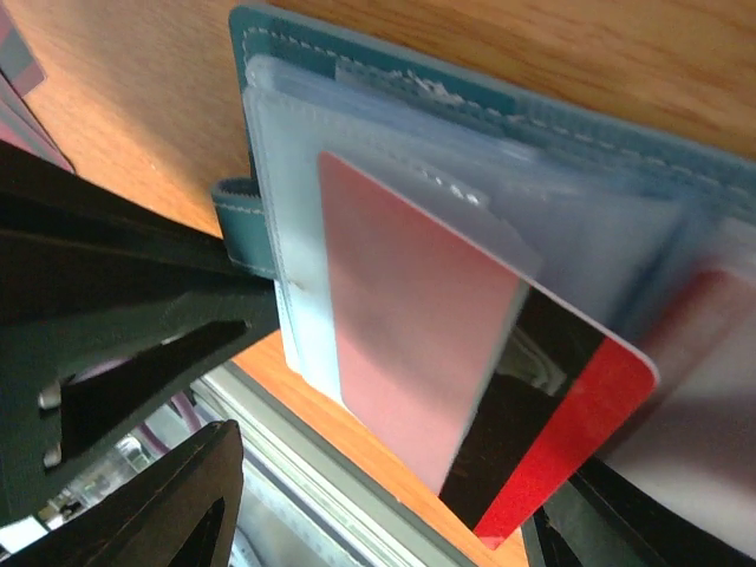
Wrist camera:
Aiming the tool tip at the thin credit card at (427, 307) without moving forward requires 1 centimeter to the right and 3 centimeters up.
